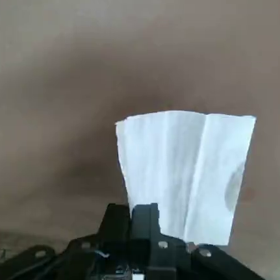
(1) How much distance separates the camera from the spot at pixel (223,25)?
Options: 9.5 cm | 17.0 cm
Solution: 17.0 cm
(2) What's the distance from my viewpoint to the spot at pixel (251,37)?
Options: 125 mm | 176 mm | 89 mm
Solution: 176 mm
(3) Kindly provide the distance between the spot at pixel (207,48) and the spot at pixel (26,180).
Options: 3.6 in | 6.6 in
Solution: 6.6 in
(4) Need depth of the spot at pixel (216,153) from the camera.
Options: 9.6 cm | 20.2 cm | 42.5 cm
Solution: 20.2 cm
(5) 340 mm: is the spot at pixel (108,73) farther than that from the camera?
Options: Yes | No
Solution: No
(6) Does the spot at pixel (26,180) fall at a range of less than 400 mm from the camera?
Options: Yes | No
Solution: Yes
